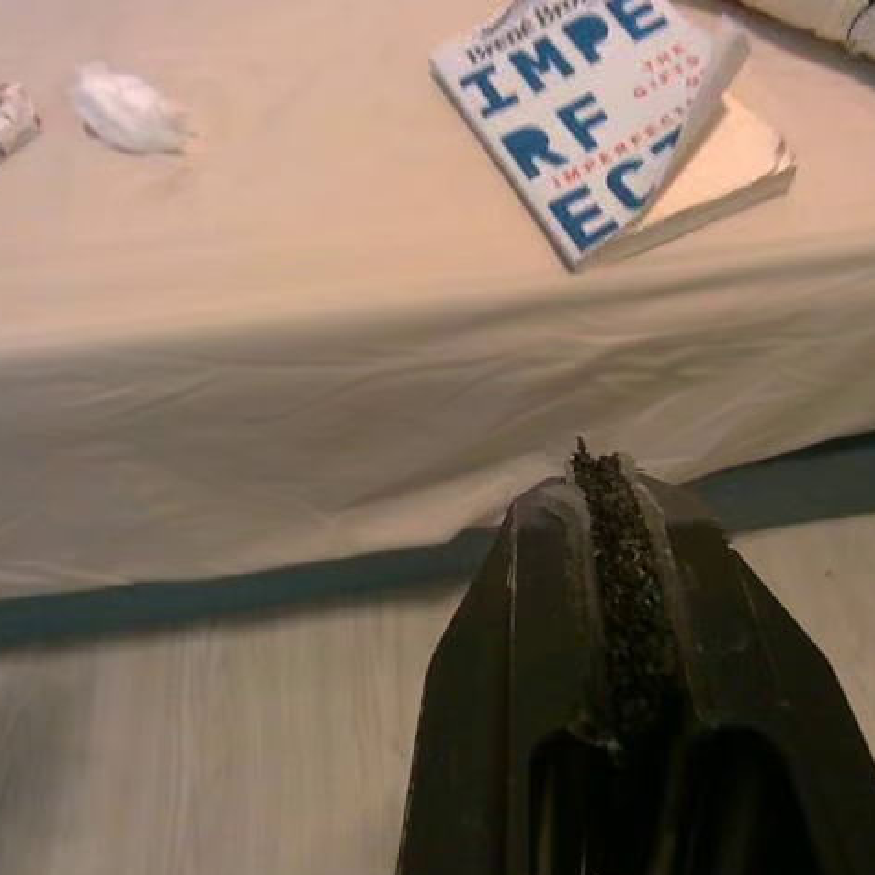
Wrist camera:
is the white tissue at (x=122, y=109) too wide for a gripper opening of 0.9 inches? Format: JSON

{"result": true}

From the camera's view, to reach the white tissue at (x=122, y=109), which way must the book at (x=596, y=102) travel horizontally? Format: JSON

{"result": "left"}

